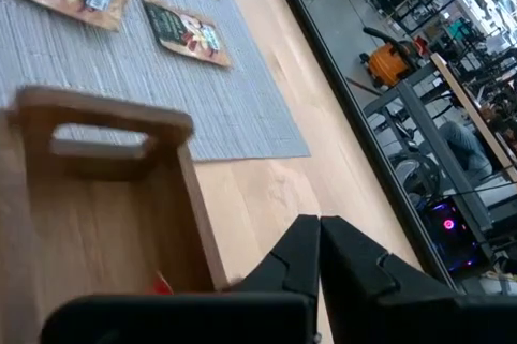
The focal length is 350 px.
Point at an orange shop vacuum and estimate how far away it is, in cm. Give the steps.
Pixel: (390, 63)
Endpoints: (359, 55), (417, 62)
Apparent size = sqrt((417 - 359)**2 + (62 - 55)**2) = 58 px
Physical size ~ 64.4 cm
Depth = focal length * physical size / apparent size = 350 * 64.4 / 58 = 388.6 cm
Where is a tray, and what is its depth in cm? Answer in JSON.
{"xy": [87, 217], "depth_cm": 16.8}
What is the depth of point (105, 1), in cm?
24.8
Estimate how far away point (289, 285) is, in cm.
6.0
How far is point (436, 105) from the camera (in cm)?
275.0
